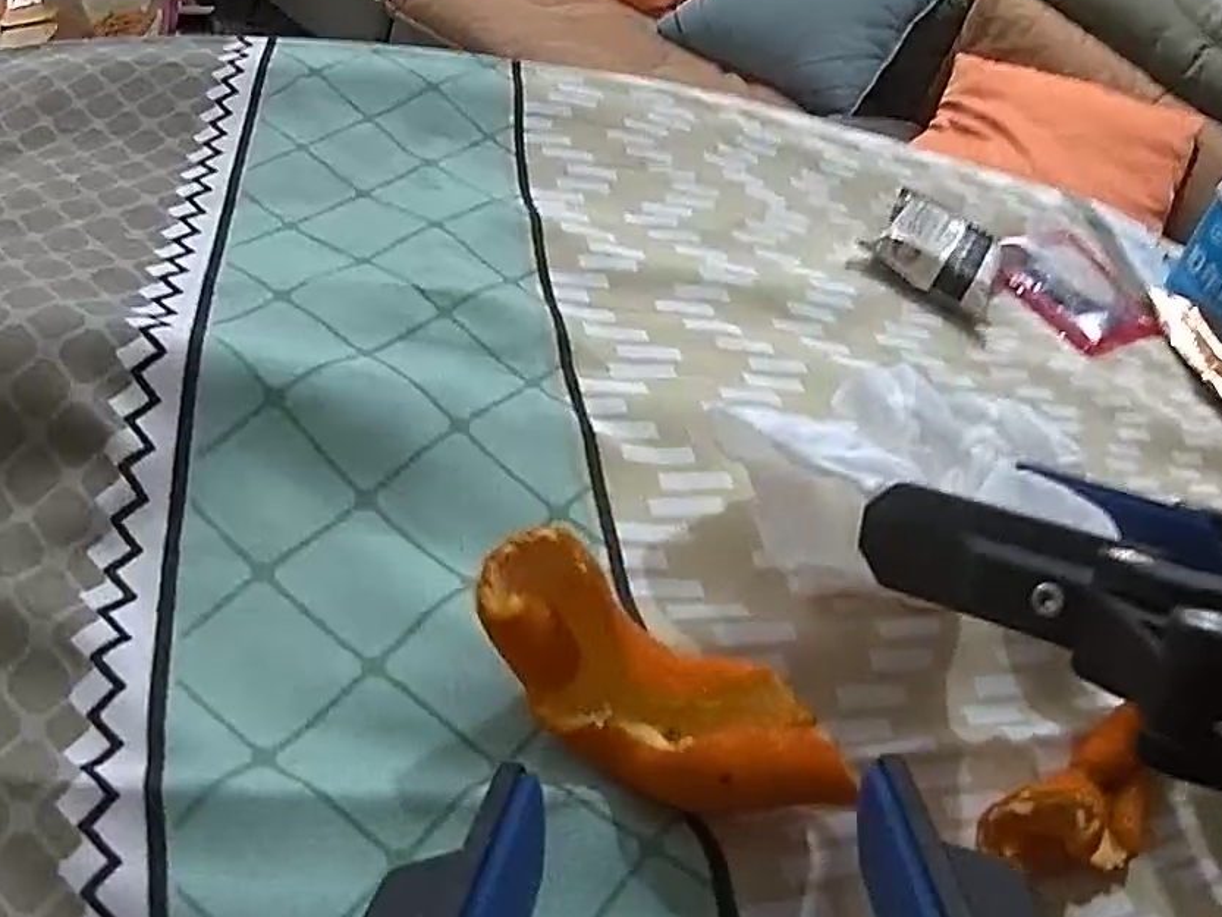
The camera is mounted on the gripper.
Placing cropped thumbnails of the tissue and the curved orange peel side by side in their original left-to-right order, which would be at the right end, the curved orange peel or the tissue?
The tissue

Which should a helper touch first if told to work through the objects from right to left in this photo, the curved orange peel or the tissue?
The tissue

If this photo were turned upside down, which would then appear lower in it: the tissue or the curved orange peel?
The tissue

